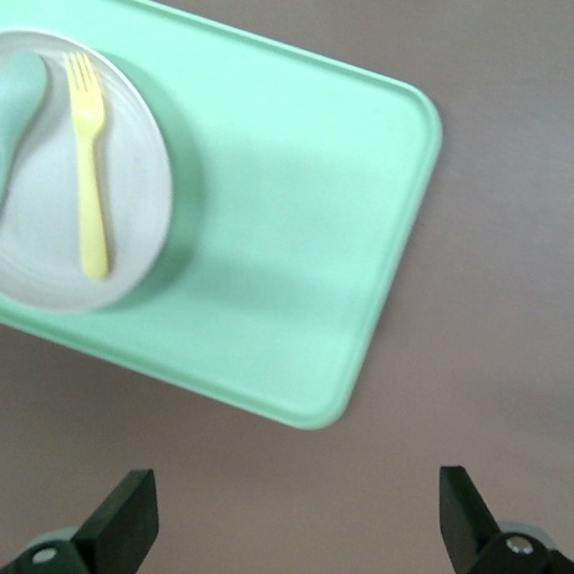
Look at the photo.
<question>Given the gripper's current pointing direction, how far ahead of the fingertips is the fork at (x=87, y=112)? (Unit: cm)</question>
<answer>Roughly 19.8cm.</answer>
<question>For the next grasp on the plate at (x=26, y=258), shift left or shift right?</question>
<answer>Easy: left.</answer>
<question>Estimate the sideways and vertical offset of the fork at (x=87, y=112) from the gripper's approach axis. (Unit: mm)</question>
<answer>Move 160mm left and 172mm up.</answer>
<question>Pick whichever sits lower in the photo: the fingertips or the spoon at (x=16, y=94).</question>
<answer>The fingertips are lower in the photo.</answer>
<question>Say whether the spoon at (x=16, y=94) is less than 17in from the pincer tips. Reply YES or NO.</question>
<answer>YES</answer>
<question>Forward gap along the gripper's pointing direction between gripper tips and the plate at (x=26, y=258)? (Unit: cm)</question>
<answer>That'd be 23.1cm.</answer>
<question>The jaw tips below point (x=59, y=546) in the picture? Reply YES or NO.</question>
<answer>NO.</answer>
